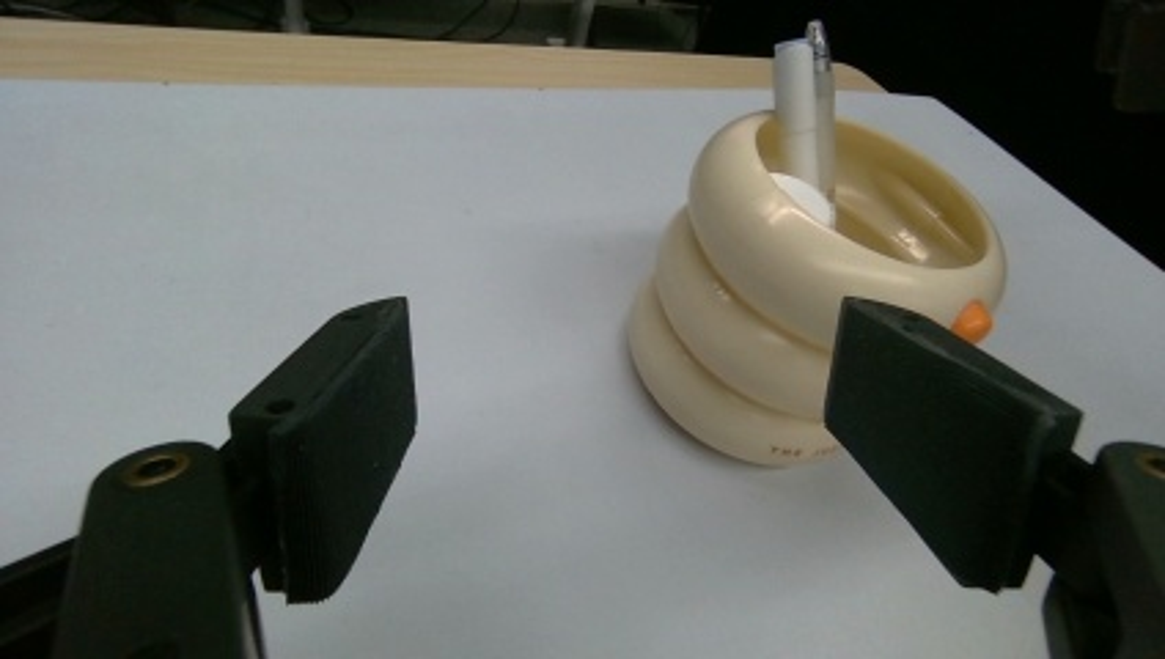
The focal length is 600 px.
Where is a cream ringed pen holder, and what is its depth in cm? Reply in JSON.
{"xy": [759, 270], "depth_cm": 17.0}
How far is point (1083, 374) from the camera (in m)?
0.32
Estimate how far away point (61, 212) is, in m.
0.22
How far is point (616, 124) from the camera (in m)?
0.37
